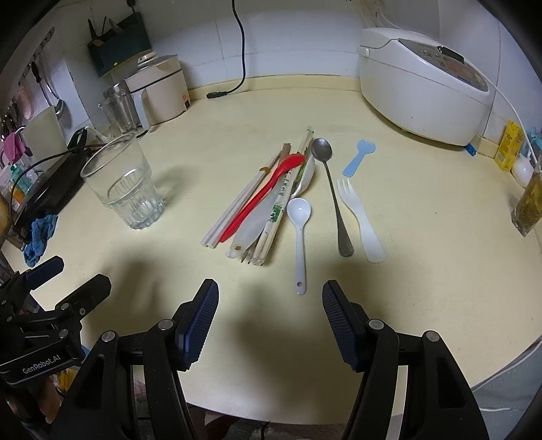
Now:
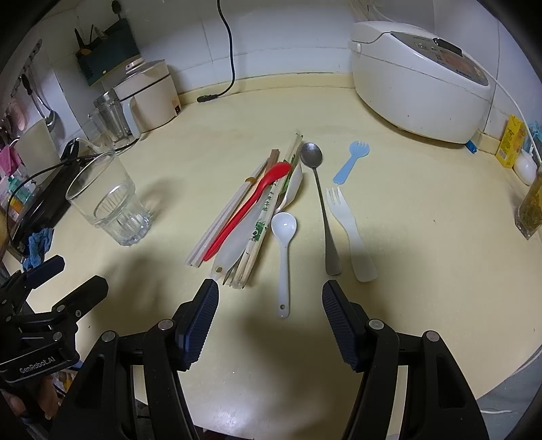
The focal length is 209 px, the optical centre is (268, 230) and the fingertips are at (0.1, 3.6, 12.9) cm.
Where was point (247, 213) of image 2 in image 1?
[263, 198]
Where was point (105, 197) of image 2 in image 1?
[119, 180]
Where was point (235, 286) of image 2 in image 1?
[254, 262]
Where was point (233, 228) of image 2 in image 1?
[249, 211]
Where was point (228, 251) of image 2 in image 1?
[246, 231]
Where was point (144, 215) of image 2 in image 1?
[157, 199]
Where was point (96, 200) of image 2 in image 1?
[110, 182]
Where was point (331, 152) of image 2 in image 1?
[339, 148]
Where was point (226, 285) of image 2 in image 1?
[245, 262]
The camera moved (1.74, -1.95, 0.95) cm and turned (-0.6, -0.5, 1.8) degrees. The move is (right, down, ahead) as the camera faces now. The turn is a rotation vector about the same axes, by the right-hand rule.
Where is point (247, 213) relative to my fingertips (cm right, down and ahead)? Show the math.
Same point in image 1: (263, 198)
Lens distortion: small
Without the rotation = (263, 198) rotated by (0.6, 0.5, -1.8) degrees = (264, 196)
Parallax in x = 264 − 247 = 17 px
Pixels from centre = 264 − 268 = -4 px
Depth = (focal length × move right − pixels from centre × move ahead) / parallax = (209 × 1.74 − (-4) × 0.95) / 17 = (363.66 − (-3.8)) / 17 = 367.46 / 17 = 21.6 cm
Right of the camera = (x − centre x) × depth / focal length = (247 − 268) × 21.6 / 209 = -2.2 cm
Down from the camera = (y − centre y) × depth / focal length = (213 − 230) × 21.6 / 209 = -1.8 cm
Offset = (right, down, depth) − fingertips = (-2.2, -1.8, 21.6) − (0.1, 3.6, 12.9) = (-2.3, -5.4, 8.7) cm
Would closing now pinch that exact spot? no
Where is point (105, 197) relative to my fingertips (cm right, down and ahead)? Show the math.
Same point in image 1: (119, 180)
Lens distortion: too large to triangulate
Depth by eye ≈ 16.8 cm
Right of the camera ≈ -17.0 cm
Down from the camera ≈ -3.5 cm
Offset = (right, down, depth) − fingertips = (-17.0, -3.5, 16.8) − (0.1, 3.6, 12.9) = (-17.1, -7.1, 3.9) cm
Would closing now pinch that exact spot? no
